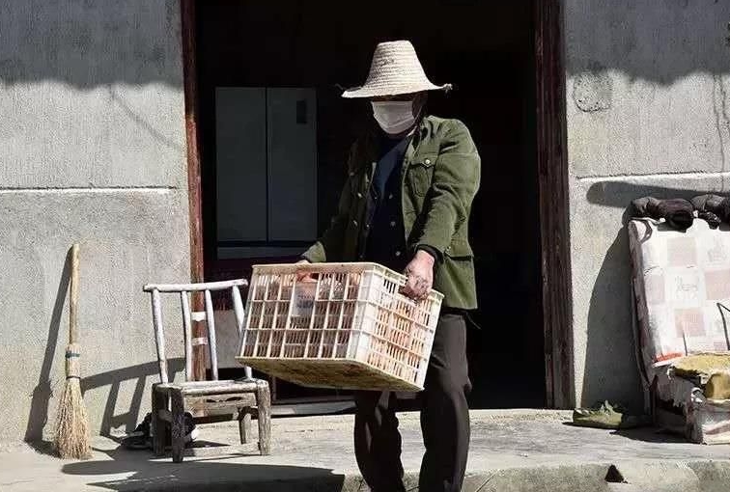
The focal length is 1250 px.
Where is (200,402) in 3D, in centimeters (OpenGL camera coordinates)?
(-85, -81, -648)

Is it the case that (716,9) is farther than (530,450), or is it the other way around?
(716,9)

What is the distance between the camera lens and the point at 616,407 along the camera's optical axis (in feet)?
24.9

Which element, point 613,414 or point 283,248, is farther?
point 283,248

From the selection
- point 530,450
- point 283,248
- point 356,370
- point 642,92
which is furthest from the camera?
point 283,248

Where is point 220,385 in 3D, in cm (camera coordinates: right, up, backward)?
(-76, -74, -663)

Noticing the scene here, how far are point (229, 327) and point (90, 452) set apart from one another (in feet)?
5.71

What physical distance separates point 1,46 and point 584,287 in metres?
3.74

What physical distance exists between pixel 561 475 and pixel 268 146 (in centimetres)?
431

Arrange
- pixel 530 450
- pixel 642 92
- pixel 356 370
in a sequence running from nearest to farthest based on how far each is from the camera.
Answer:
pixel 356 370, pixel 530 450, pixel 642 92

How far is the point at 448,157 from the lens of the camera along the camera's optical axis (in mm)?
5223

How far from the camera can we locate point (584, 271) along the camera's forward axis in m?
7.71

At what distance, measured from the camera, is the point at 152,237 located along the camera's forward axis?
7.27 metres

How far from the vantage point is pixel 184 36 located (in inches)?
289

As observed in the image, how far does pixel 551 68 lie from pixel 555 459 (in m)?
2.67

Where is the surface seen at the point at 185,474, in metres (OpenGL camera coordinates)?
(-0.87, -1.11, -6.06)

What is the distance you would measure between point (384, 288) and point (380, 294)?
0.13ft

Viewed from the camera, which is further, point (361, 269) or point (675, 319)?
point (675, 319)

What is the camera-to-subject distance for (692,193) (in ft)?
25.6

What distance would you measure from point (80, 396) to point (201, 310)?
926 millimetres

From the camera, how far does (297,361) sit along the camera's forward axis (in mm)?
4682

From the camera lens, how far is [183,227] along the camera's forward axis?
732 centimetres

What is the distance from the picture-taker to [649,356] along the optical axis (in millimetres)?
7510
